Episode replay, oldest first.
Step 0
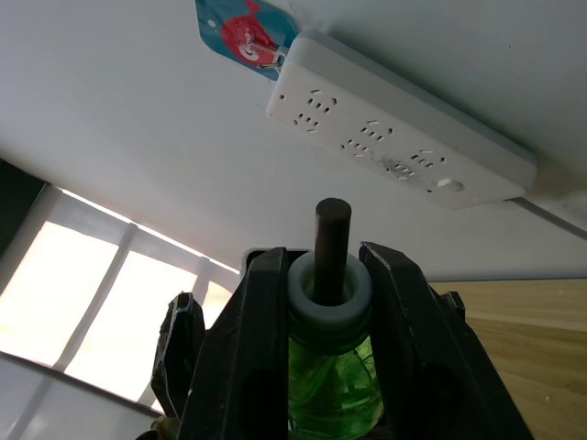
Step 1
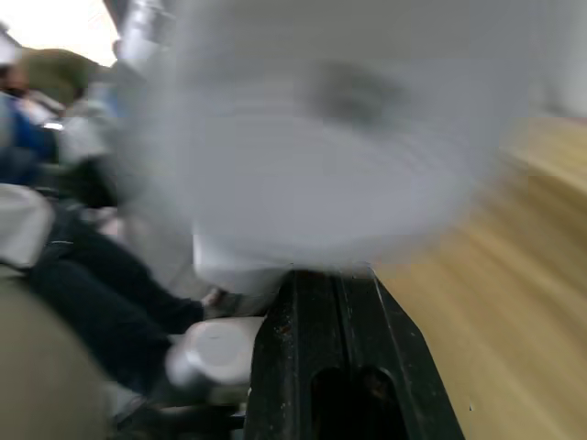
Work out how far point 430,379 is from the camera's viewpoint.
2.3 in
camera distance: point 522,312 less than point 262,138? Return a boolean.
false
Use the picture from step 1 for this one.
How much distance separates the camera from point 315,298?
2.7 in
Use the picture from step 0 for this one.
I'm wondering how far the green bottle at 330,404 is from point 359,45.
8.2 in
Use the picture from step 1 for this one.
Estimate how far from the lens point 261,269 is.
2.9 in
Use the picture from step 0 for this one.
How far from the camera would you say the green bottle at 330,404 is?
3.6 in
